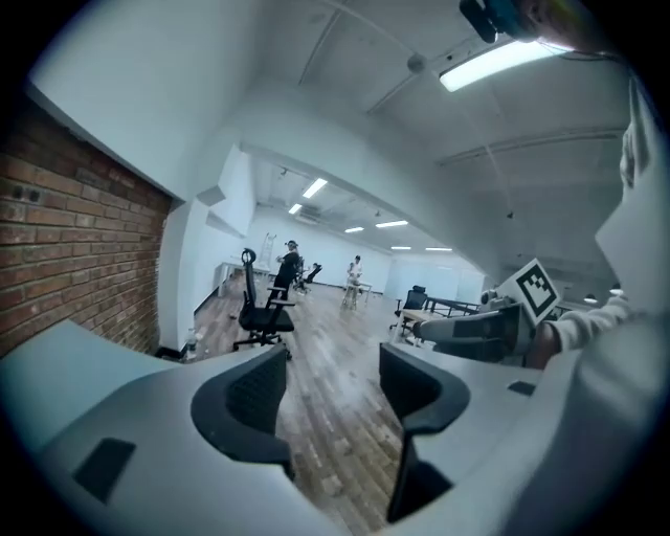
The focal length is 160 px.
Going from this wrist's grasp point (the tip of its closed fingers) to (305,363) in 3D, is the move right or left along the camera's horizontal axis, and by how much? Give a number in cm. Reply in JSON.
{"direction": "left", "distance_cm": 37.1}

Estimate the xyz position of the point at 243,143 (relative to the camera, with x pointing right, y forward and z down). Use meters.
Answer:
(-0.929, 1.227, -1.259)

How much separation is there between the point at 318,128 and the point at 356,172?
69.5 centimetres

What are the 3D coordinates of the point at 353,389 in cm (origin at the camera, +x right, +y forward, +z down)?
(18.9, 143.4, 129.1)

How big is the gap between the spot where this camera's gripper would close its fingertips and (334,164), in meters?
1.973

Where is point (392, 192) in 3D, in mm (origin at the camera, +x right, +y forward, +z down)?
(802, 2053, -1080)

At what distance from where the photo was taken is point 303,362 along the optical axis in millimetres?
1734

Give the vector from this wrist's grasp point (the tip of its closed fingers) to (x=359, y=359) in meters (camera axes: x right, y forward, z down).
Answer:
(0.342, 1.989, 1.272)

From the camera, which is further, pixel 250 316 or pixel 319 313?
pixel 319 313

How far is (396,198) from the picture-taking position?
2.103 metres

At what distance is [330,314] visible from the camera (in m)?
3.981

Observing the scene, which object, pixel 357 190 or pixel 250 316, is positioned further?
pixel 357 190

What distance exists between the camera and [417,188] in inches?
89.68

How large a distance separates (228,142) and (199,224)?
0.823 metres

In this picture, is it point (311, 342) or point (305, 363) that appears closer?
point (305, 363)

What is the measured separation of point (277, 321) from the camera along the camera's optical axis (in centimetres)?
165.3

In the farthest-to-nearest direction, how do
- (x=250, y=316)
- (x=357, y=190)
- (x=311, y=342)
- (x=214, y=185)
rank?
(x=311, y=342) > (x=357, y=190) > (x=250, y=316) > (x=214, y=185)

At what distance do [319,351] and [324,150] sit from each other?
258.9 centimetres

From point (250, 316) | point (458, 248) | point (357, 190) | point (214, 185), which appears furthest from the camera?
point (458, 248)

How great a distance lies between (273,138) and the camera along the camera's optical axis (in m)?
1.313

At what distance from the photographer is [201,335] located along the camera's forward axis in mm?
1557

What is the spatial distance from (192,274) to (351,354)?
228.1cm

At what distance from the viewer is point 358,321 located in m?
3.889

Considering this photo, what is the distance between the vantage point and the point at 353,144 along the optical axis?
170.1cm

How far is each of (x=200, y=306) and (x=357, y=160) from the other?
3318mm

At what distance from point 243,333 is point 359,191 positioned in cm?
252.2

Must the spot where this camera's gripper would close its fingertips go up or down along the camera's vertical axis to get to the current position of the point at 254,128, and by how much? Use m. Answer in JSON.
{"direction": "up", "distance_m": 1.494}
